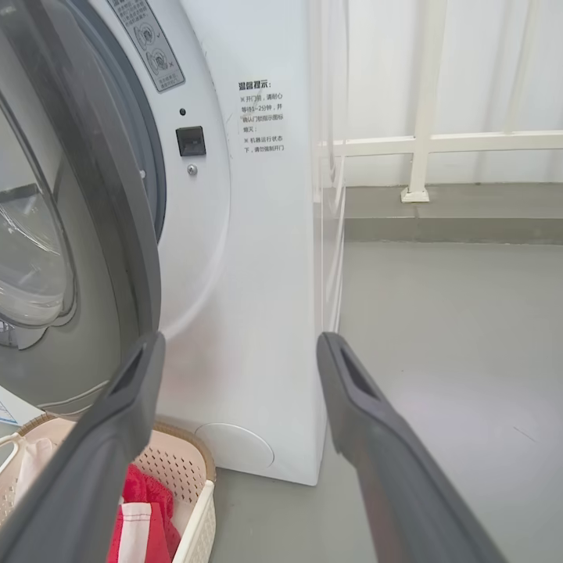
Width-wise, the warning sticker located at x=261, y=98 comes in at 32 mm.
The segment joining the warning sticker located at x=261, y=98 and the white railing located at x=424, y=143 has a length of 1071 mm.
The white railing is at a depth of 1116 mm.
